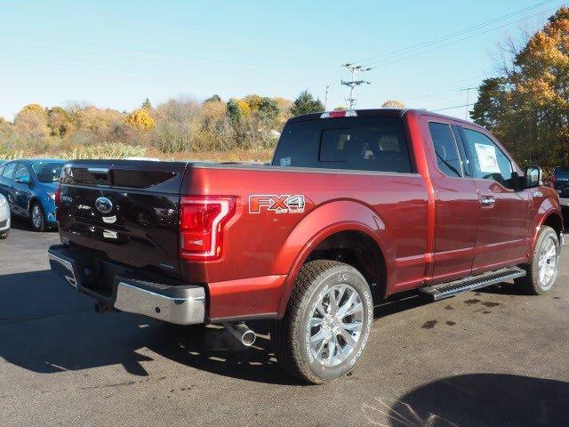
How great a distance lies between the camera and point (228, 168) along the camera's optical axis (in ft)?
10.1

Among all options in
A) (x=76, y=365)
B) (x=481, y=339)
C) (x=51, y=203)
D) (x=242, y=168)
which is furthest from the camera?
(x=51, y=203)

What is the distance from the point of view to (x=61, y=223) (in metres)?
4.23

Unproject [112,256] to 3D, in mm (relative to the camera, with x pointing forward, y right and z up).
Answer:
(3641, -1176, -295)

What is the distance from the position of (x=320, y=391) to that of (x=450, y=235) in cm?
188

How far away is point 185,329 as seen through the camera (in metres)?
4.70

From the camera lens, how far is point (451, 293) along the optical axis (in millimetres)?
4547

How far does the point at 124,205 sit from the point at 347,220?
148 cm

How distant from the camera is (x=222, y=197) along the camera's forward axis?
3.01m

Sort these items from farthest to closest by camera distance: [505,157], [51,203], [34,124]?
[34,124] > [51,203] > [505,157]

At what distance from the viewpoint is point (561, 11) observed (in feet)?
107

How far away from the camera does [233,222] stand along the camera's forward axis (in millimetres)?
3061

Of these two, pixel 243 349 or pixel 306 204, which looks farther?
pixel 243 349

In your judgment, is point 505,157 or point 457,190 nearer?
point 457,190

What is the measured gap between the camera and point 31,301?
5527 millimetres

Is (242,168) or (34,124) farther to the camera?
(34,124)

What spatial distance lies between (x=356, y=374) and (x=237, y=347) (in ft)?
3.32

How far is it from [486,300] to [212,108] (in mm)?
60138

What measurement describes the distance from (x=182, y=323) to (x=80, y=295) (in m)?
3.19

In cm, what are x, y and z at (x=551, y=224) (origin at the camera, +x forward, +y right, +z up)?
(662, 332, -14)

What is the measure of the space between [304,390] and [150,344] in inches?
57.9

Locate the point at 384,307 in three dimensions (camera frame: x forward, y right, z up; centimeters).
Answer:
(557, 105, -98)

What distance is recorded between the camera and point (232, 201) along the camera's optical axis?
10.0 feet
